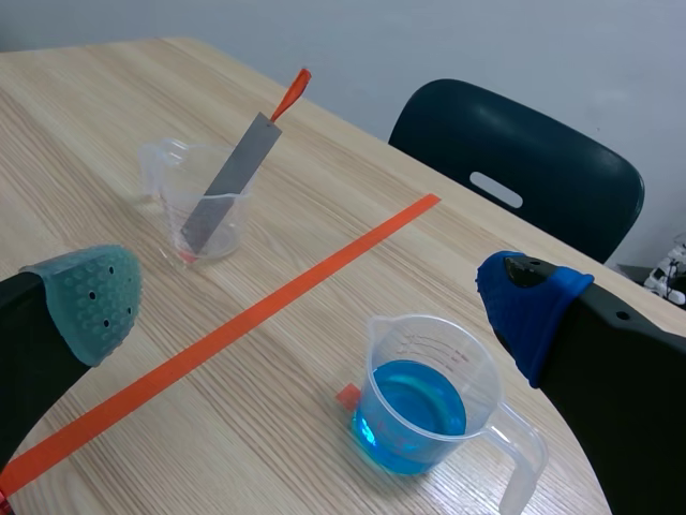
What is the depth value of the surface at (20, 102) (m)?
~0.570 m
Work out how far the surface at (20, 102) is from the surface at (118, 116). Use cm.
~12.6 cm
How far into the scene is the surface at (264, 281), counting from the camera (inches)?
~16.5 in
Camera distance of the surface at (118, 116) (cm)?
~59.2 cm
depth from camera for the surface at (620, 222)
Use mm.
~634 mm
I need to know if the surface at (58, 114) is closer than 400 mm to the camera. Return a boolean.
false
